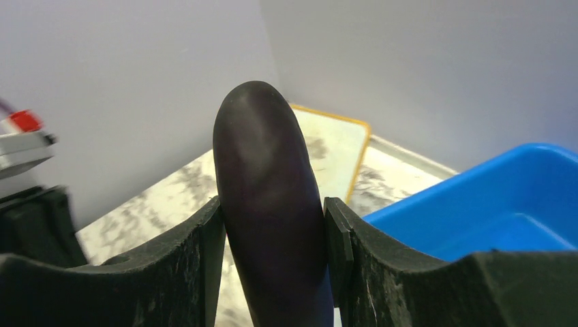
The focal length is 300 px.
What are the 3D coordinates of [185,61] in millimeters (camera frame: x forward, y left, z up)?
(730, 264, 258)

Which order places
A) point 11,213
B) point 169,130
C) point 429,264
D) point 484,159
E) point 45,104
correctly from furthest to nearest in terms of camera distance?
point 169,130 → point 45,104 → point 484,159 → point 11,213 → point 429,264

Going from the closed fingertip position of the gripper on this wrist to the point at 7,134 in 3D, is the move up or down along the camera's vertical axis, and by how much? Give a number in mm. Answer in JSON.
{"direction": "up", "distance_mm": 41}

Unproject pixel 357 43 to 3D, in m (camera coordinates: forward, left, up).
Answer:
(0.613, -0.138, 0.255)

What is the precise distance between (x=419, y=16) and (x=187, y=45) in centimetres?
52.5

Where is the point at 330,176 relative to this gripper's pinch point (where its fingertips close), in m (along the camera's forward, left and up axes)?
(0.365, -0.076, 0.000)

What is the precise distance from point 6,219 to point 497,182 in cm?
58.5

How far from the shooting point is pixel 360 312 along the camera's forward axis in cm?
8.4

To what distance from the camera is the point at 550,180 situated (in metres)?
0.44

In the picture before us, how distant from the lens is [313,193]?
0.12 meters

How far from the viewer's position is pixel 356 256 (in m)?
0.09

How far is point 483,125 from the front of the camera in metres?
0.50

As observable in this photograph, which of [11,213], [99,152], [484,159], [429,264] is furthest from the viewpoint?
[99,152]

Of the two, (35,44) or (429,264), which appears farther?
(35,44)

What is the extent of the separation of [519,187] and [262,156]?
0.52 metres

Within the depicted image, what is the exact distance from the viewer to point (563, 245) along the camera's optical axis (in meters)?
0.45

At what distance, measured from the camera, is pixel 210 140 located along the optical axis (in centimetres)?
86.3

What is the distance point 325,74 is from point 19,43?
62.1 cm

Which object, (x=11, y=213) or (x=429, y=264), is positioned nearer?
(x=429, y=264)

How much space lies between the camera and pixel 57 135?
0.62 metres

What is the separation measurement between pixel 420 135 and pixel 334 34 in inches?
11.36

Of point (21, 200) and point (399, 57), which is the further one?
point (399, 57)

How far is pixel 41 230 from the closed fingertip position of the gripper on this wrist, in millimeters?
230

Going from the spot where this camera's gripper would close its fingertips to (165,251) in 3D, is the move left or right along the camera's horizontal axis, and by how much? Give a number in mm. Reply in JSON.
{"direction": "left", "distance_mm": 27}

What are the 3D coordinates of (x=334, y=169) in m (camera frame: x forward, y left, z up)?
(0.512, -0.074, -0.007)

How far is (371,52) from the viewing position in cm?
60.0

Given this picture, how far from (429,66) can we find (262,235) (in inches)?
20.38
